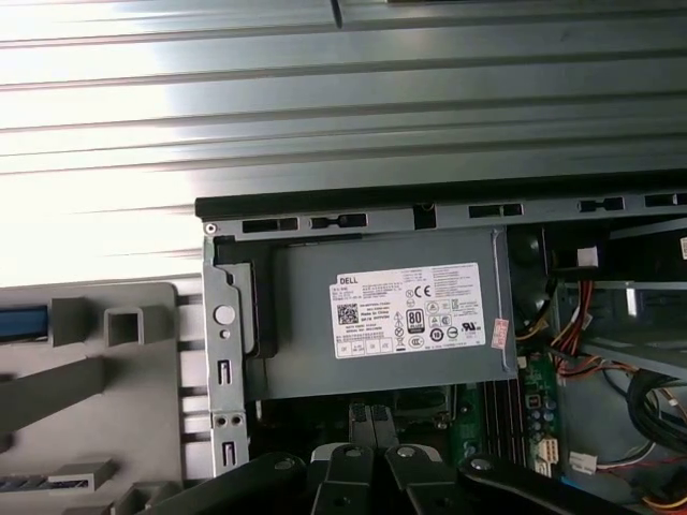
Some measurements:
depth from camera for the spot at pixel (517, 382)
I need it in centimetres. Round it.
35 cm
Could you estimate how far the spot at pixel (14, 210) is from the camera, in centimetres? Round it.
37 cm
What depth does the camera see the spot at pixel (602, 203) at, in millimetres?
213 mm
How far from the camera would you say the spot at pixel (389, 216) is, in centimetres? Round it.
21 cm
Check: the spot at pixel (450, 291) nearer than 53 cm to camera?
yes
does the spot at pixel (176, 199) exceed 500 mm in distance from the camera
no
